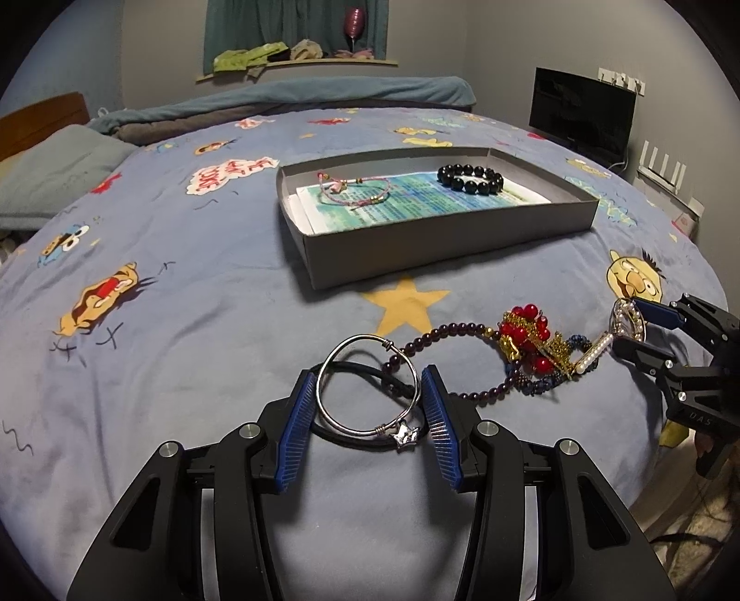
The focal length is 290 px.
### Compare the point at (421,203) with the point at (420,442): which one is closer to the camera?
The point at (420,442), I think.

### Measure how much further back the point at (395,349) is relative to the point at (397,509).
by 4.6 cm

### What distance is there between the point at (506,393) and the point at (420,442)?
That's roughly 5.5 cm.

